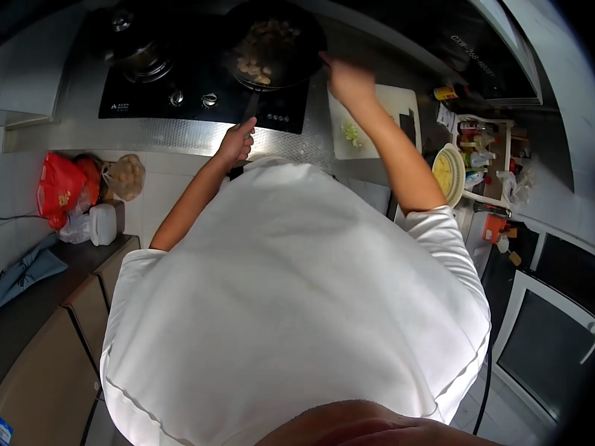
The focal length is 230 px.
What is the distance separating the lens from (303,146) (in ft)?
2.353

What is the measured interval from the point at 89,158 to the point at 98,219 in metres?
0.376

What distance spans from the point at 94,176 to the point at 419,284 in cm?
149.7

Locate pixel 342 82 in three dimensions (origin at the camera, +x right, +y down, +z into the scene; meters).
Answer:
(0.085, -0.244, 0.344)

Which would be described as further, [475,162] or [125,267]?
[475,162]

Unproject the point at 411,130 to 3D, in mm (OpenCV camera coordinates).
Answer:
(478, -369, 801)

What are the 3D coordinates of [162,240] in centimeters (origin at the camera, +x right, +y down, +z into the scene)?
(-24.9, 3.4, 37.1)

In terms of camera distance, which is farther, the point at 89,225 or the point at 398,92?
the point at 89,225

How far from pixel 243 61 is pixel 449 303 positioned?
70.4 centimetres

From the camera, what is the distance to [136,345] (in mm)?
168

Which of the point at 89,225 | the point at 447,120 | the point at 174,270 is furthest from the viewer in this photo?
the point at 89,225

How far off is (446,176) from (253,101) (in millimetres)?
840

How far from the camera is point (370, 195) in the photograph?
1145 millimetres

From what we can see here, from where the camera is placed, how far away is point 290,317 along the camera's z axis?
203 millimetres

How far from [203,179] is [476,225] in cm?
121.7

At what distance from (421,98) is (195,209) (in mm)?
974

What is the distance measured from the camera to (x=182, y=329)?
0.609 ft

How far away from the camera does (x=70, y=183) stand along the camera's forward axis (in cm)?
78.0

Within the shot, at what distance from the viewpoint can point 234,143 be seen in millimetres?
469

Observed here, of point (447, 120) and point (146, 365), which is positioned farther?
point (447, 120)

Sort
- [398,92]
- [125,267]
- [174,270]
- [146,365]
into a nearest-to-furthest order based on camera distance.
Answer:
[146,365] < [174,270] < [125,267] < [398,92]

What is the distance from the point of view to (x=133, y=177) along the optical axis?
3.798 ft

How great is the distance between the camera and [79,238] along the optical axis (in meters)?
0.897
